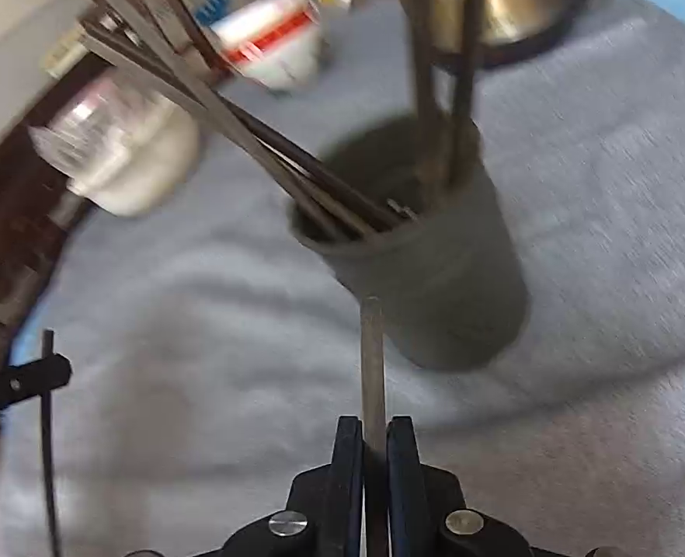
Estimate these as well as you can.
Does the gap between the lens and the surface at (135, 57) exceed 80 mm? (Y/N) Y
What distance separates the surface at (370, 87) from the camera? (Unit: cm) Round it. 45
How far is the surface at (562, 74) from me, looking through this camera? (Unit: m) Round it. 0.32
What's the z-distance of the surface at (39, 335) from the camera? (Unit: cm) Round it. 51
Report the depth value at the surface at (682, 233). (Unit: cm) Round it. 20
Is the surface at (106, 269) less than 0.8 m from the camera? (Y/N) Y
